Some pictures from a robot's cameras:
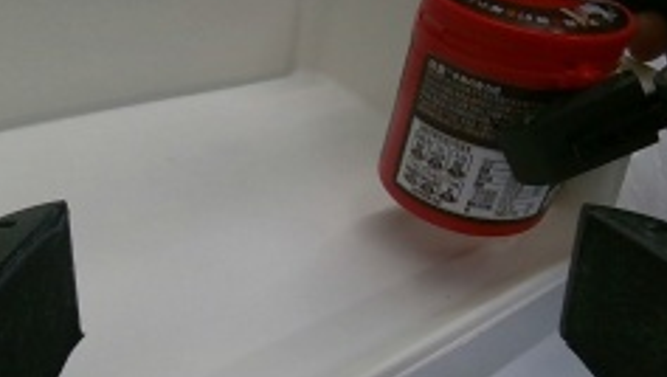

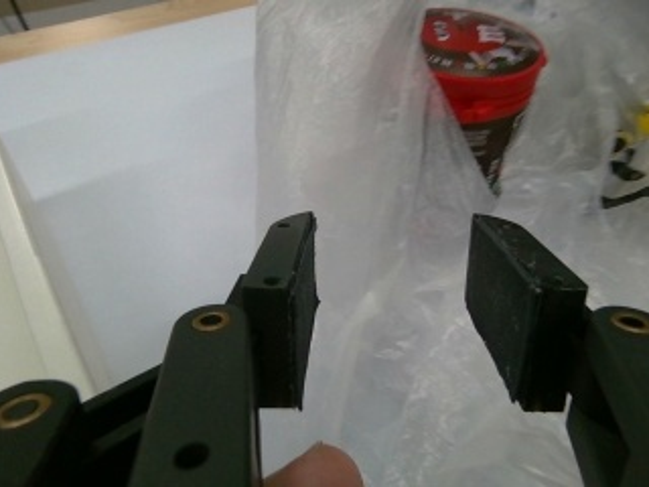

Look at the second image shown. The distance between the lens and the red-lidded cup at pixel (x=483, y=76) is 15 cm.
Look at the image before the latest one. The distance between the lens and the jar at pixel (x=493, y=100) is 19 cm.
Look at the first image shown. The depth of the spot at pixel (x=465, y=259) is 25 cm.
